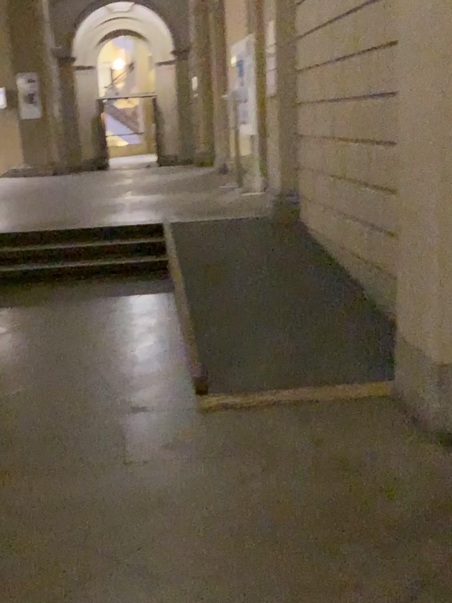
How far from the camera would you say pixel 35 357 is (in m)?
4.92

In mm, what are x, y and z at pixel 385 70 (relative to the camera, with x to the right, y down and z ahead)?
(912, -1327, 4802)

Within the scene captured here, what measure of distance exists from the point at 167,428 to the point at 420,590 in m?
1.63

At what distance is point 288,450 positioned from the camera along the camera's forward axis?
11.5 feet

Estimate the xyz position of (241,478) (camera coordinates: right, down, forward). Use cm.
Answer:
(6, 70, 326)

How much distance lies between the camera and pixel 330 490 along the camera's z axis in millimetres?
3119

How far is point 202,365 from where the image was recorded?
4.37 metres

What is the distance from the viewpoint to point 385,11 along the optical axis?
15.4 feet

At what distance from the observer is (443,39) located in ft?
10.6

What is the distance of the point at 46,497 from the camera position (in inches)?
123

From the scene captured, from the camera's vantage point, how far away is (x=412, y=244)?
3504 mm

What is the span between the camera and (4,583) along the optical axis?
8.33 ft

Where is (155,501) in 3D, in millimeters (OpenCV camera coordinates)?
(-263, 753, 3087)
